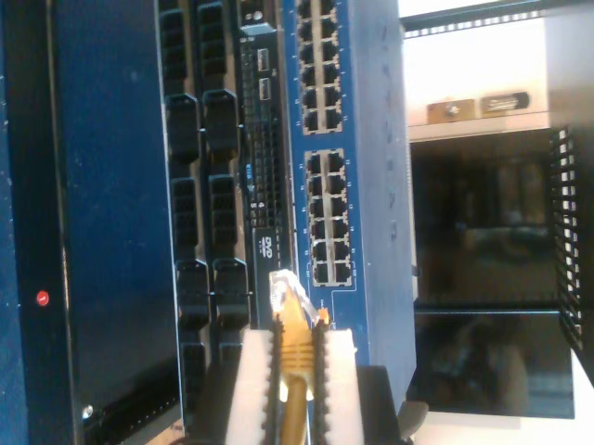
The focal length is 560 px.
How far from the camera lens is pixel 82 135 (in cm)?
43.1

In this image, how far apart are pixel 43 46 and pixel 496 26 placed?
787 millimetres

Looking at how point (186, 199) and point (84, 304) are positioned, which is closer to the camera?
point (186, 199)

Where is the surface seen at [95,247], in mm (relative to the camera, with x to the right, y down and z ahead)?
(-161, 21, 439)

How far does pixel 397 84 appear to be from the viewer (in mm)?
520

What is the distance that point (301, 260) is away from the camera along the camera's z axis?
36.9 centimetres

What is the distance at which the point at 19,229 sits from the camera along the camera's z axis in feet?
1.40

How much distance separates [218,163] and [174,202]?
4.1cm

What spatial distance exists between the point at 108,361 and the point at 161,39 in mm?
252

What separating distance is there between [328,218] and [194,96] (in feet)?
0.39

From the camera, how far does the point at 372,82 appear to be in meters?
0.41

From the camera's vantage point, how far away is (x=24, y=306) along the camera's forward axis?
429 mm

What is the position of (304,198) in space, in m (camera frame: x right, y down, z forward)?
(0.001, -0.014, 0.366)

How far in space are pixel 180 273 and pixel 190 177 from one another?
6.5 centimetres

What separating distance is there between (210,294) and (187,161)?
8.9 centimetres

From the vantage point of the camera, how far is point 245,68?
1.190ft

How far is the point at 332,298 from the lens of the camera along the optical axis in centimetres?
36.5

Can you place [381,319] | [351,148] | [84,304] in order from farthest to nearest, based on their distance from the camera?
[84,304] > [381,319] > [351,148]

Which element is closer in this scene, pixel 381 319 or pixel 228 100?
pixel 228 100

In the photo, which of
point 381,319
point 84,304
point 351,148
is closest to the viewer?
point 351,148

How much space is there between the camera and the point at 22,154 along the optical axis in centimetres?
42.6

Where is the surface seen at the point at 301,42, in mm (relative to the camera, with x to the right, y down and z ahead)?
(-2, -113, 361)

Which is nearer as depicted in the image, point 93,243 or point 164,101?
point 164,101
